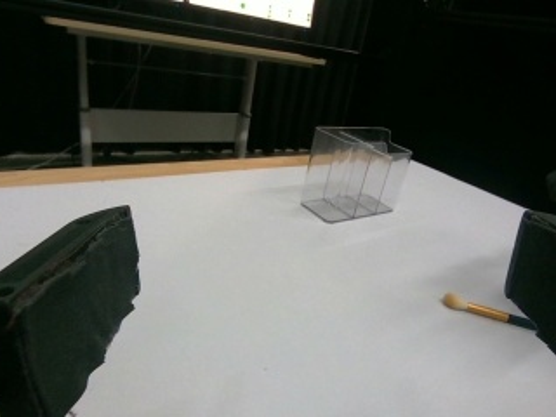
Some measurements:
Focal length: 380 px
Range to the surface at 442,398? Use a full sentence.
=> The estimated depth of the surface at 442,398 from the camera is 9.6 in.
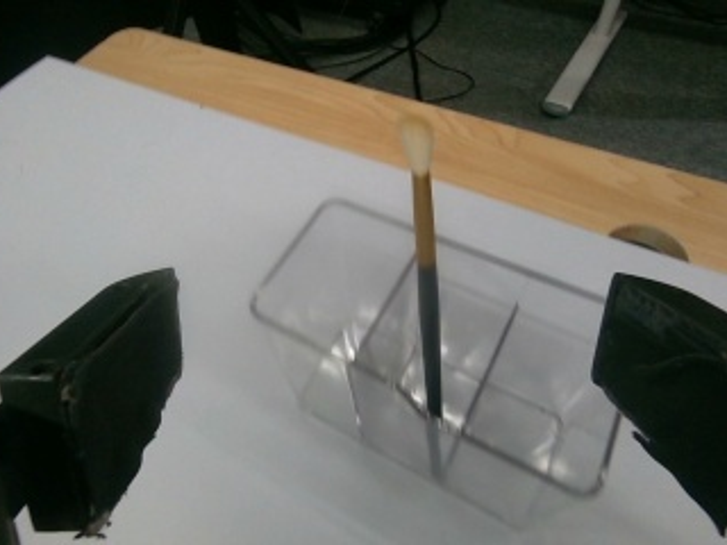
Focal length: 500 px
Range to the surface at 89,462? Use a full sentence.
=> The estimated depth of the surface at 89,462 from the camera is 2.4 in.
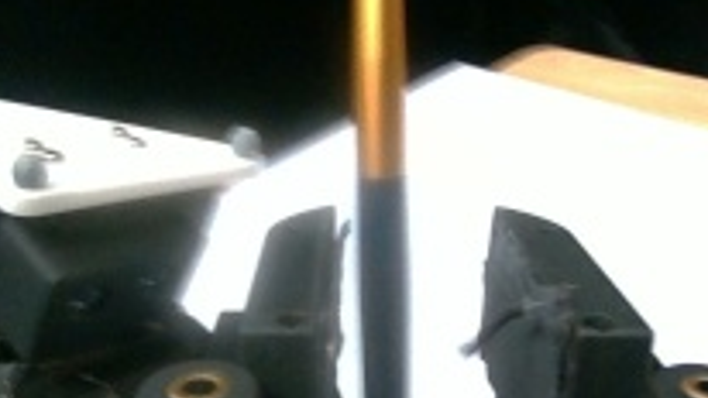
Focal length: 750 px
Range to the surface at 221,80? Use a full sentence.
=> The estimated depth of the surface at 221,80 from the camera is 44.3 in.
